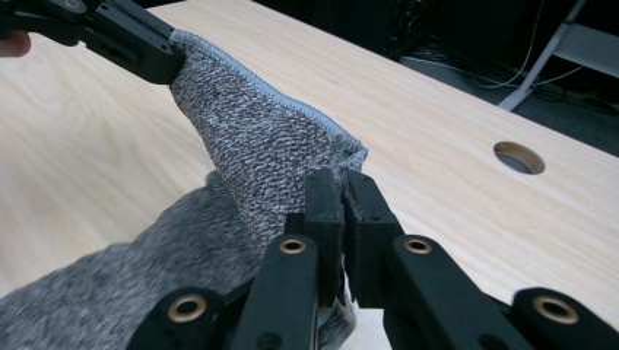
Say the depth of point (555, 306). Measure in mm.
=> 56
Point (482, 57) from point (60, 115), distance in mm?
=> 1925
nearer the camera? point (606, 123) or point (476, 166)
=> point (476, 166)
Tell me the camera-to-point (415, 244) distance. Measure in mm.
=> 73
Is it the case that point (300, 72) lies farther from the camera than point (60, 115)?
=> yes
